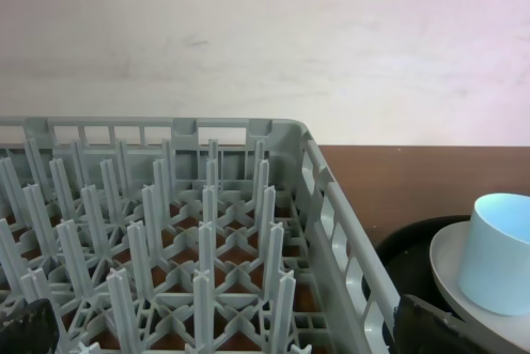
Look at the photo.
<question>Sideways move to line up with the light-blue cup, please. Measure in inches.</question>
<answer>8.9 to the right</answer>
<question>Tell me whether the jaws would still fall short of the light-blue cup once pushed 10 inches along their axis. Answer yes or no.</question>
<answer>no</answer>
